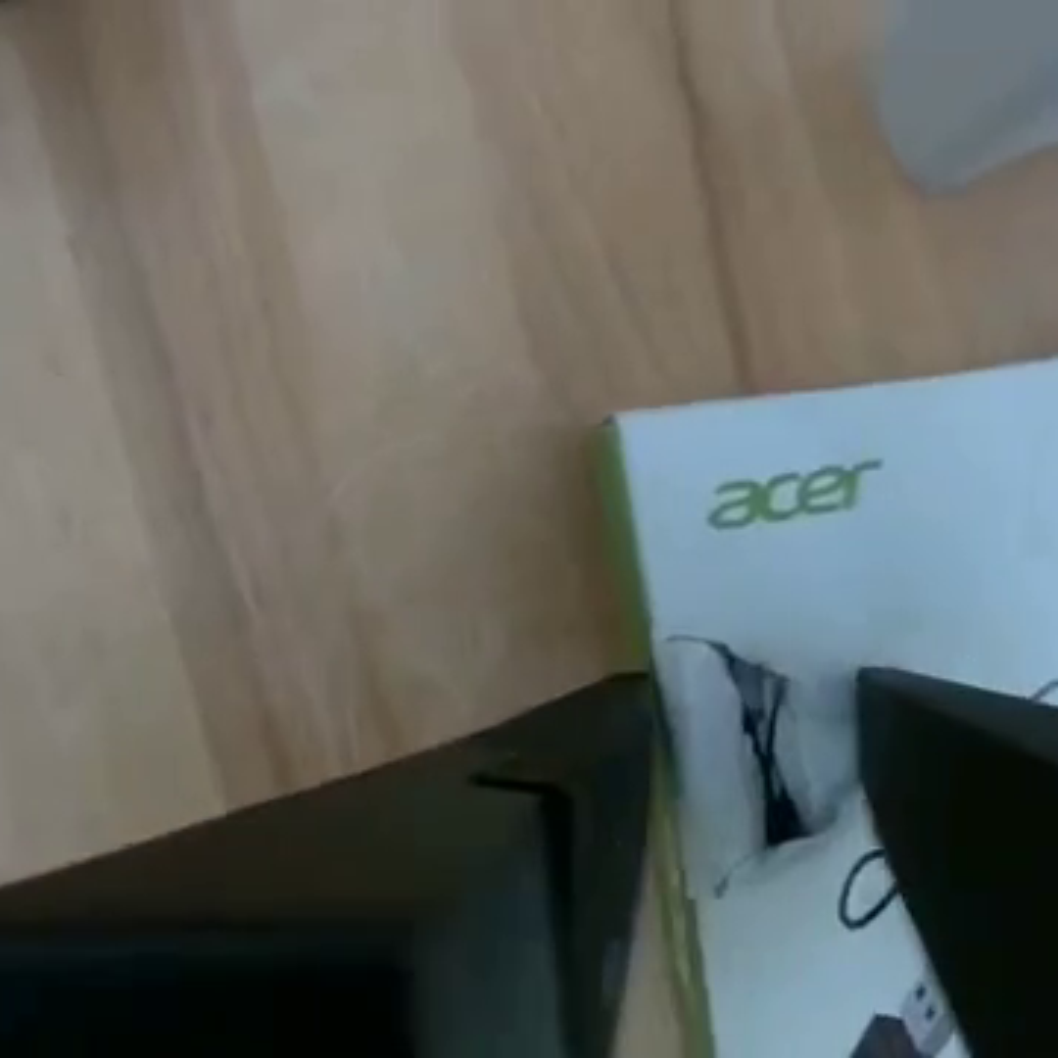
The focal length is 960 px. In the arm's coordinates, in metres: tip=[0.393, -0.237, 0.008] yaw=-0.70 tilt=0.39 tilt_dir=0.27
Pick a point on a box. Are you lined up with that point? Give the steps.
Box: pixel (756, 747)
Going straight down, the gripper lands at: (745, 706)
Gap right in the image ≈ -0.004 m
Gap up in the image ≈ 0.000 m
Image right, in the arm's axes = (cos(yaw), sin(yaw)) = (cos(-0.70), sin(-0.70)) = (0.765, -0.644)
Image up, in the arm's axes = (-sin(yaw), cos(yaw)) = (0.644, 0.765)
Move = gap right × image right + gap up × image up = -0.004 × (0.765, -0.644) + 0.000 × (0.644, 0.765) = (-0.003, 0.003) m
Target = tip + move = (0.393, -0.237) + (-0.003, 0.003) = (0.390, -0.234) m
Length of the move = √((-0.003)² + 0.003²) = 0.004 m
Lined up (within 0.02 m)? 0.004 < 0.02, so yes
